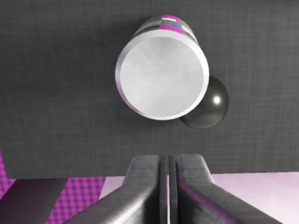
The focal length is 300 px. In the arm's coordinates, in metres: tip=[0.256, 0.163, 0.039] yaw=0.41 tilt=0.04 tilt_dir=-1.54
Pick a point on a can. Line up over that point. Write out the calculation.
Can: pixel (162, 69)
Going straight down, the gripper lands at: (169, 86)
Offset right in the picture ≈ -0.005 m
Offset up in the picture ≈ 0.012 m
Picture right, in the arm's axes = (cos(yaw), sin(yaw)) = (cos(0.41), sin(0.41)) = (0.917, 0.399)
Picture up, in the arm's axes = (-sin(yaw), cos(yaw)) = (-0.399, 0.917)
Move = offset right · picture right + offset up · picture up = -0.005 · (0.917, 0.399) + 0.012 · (-0.399, 0.917) = (-0.009, 0.009) m
New position = tip + move = (0.256, 0.163) + (-0.009, 0.009) = (0.247, 0.172) m
Distance to move = √((-0.009)² + 0.009²) = 0.013 m
Lined up before moving (within 0.02 m)? 0.013 < 0.02, so yes
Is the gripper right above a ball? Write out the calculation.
Ball: pixel (209, 107)
Going straight down, the gripper lands at: (169, 86)
Offset right in the picture ≈ 0.037 m
Offset up in the picture ≈ -0.042 m
Picture right, in the arm's axes = (cos(yaw), sin(yaw)) = (cos(0.41), sin(0.41)) = (0.917, 0.399)
Picture up, in the arm's axes = (-sin(yaw), cos(yaw)) = (-0.399, 0.917)
Move = offset right · picture right + offset up · picture up = 0.037 · (0.917, 0.399) + (-0.042) · (-0.399, 0.917) = (0.051, -0.024) m
New position = tip + move = (0.256, 0.163) + (0.051, -0.024) = (0.307, 0.139) m
Distance to move = √(0.051² + (-0.024)²) = 0.056 m
Lined up (within 0.02 m)? 0.056 ≥ 0.02, so no
